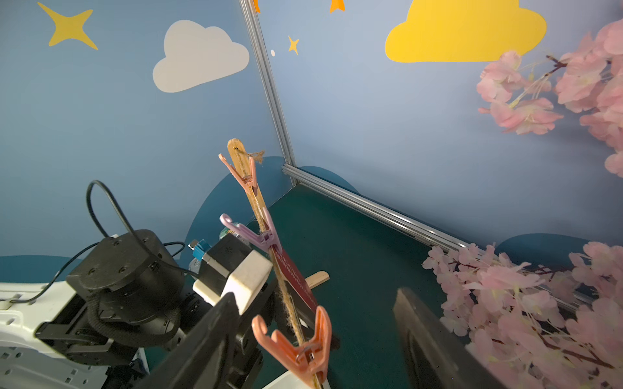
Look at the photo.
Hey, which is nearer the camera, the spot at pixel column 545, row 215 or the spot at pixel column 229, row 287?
spot at pixel column 229, row 287

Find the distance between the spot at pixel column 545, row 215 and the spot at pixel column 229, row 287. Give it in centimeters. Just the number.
56.3

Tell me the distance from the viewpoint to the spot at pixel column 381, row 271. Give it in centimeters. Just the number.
64.6

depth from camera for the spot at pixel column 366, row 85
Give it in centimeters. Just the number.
57.5

